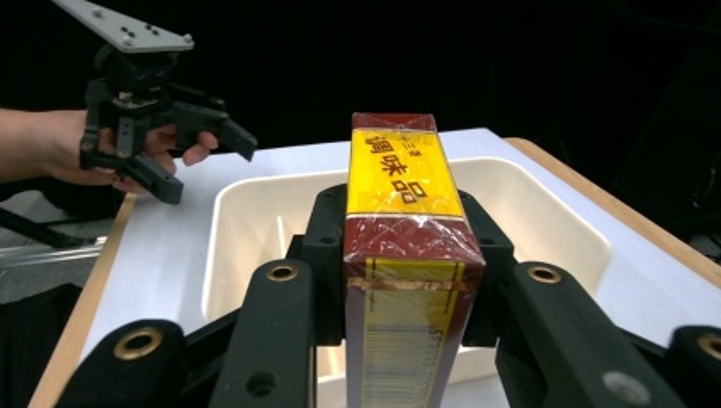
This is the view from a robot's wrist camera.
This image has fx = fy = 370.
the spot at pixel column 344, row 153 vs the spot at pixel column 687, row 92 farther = spot at pixel column 687, row 92
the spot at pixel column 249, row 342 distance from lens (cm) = 5.5
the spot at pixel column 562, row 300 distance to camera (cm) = 6.5
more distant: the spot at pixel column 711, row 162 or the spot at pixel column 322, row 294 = spot at pixel column 711, row 162
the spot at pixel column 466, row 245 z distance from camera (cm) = 7.5
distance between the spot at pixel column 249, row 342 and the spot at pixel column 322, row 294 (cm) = 2.7
